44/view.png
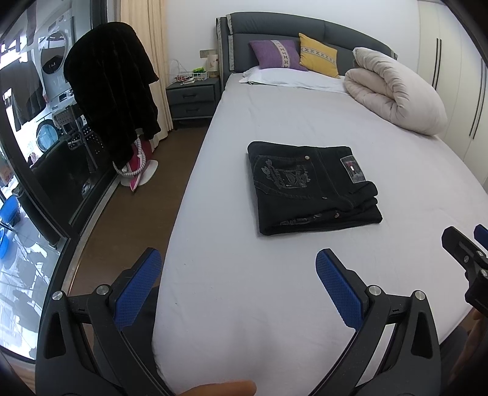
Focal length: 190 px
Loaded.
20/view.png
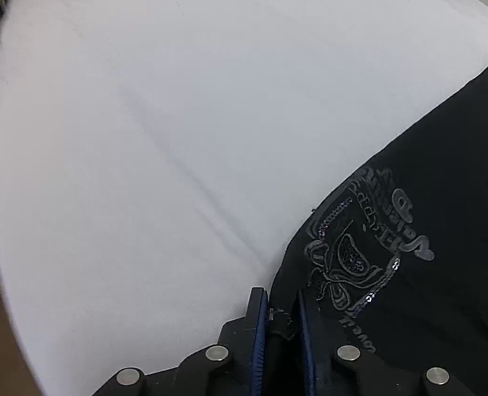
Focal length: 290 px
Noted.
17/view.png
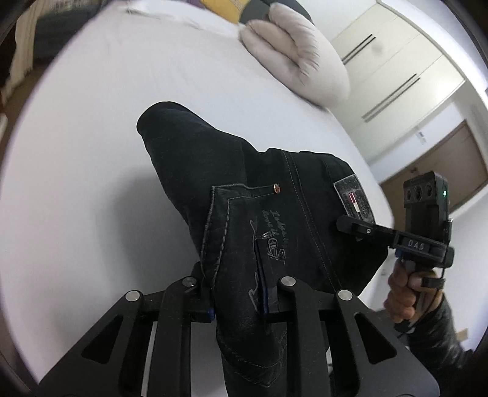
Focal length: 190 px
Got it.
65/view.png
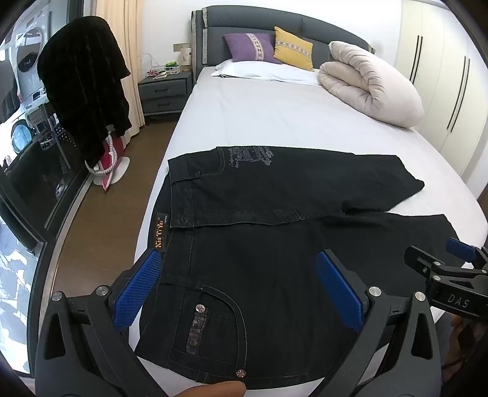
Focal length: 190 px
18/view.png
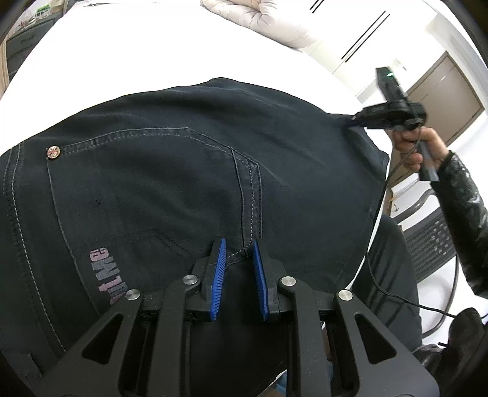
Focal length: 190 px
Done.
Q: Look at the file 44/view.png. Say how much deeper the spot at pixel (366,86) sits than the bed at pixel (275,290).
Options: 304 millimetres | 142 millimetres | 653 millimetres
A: 653 millimetres
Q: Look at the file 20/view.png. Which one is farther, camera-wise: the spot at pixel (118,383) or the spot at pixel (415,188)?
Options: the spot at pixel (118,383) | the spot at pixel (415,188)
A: the spot at pixel (415,188)
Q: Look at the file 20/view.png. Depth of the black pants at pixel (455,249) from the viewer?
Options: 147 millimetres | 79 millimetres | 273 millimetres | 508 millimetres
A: 147 millimetres
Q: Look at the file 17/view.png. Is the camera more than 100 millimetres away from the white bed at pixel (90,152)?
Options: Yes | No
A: Yes
